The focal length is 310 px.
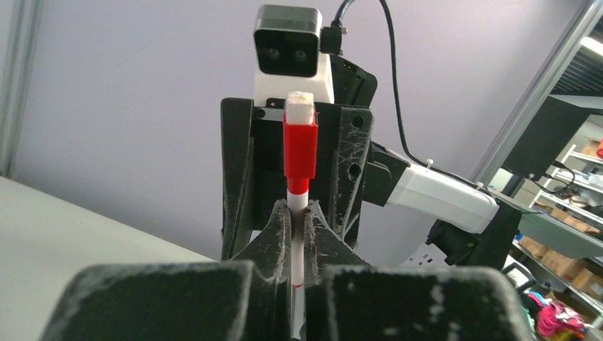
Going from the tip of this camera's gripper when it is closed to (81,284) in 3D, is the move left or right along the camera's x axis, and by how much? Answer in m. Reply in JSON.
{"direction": "left", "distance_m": 0.023}

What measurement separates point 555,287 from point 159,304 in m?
4.412

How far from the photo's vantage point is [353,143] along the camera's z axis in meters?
0.198

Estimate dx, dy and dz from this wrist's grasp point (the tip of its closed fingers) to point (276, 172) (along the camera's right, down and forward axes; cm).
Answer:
(-1.8, -1.7, 7.5)

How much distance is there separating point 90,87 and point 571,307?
4.298 m

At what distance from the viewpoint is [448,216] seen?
39.0 centimetres

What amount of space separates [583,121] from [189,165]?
0.984 m

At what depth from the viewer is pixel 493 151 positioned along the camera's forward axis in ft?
2.281

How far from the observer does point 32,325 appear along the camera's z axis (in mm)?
425

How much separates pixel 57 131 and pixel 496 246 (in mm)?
889

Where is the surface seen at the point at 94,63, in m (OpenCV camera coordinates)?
(-0.449, -0.233, 0.650)

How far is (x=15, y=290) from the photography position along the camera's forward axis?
45.9cm

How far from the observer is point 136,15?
625 millimetres

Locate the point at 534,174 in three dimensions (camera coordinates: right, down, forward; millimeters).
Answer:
(633, 7, 828)

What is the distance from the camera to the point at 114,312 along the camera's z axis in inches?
1.23

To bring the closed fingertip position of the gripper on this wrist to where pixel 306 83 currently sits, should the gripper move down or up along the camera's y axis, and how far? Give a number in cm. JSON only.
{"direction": "up", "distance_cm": 8.1}

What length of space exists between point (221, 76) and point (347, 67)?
461mm

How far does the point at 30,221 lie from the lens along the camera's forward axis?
0.588 m

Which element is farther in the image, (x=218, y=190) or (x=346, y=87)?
(x=218, y=190)

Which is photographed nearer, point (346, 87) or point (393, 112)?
point (346, 87)

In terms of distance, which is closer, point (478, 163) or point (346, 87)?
point (346, 87)

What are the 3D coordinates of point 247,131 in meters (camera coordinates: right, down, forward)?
(-0.036, -0.026, 0.199)

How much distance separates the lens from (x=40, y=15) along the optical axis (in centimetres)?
62.2

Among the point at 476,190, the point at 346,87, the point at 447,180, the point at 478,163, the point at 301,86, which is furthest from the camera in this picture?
the point at 478,163

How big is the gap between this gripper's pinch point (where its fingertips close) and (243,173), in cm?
5.9

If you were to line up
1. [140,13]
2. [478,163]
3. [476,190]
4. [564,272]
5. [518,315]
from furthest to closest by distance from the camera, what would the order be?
[564,272] → [478,163] → [140,13] → [476,190] → [518,315]

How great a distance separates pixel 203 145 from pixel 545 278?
4173 millimetres
